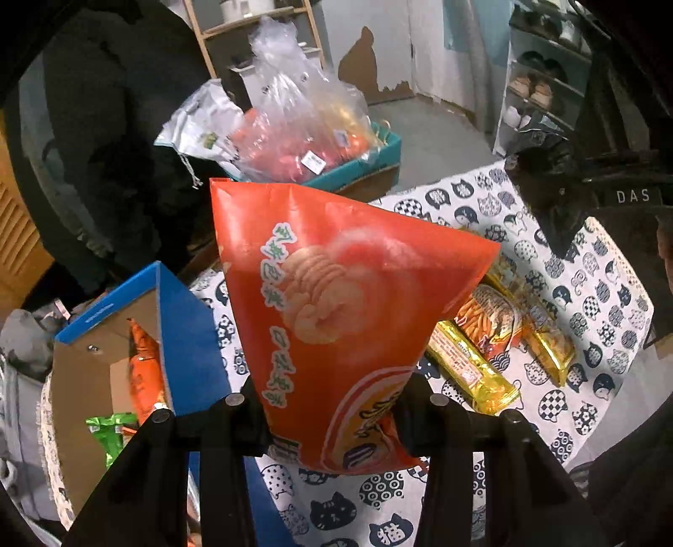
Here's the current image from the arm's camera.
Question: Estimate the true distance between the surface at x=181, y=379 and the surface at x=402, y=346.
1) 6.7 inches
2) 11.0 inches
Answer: 1

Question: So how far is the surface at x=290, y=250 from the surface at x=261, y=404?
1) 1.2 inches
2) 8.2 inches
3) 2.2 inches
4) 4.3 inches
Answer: 3

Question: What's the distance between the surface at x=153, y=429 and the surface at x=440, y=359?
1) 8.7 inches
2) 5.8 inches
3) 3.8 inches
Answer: 1

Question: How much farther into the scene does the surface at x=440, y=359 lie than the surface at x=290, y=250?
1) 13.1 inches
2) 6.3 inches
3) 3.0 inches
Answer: 2

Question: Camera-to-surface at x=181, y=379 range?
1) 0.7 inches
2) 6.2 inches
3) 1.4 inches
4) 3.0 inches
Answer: 2

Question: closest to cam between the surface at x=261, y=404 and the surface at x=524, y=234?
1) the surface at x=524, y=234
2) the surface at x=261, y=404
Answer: 2

